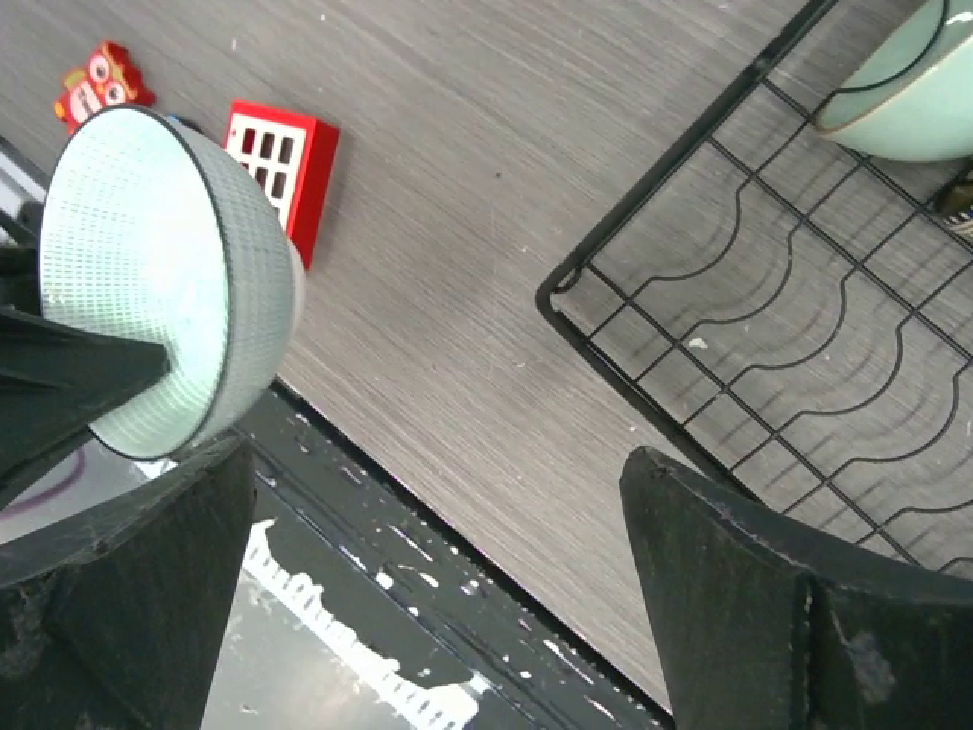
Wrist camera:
the pale green bowl at (969, 76) approach depth from fingertips	14.7 cm
the pale green bowl at (969, 76) side relative to gripper (left/right)	right
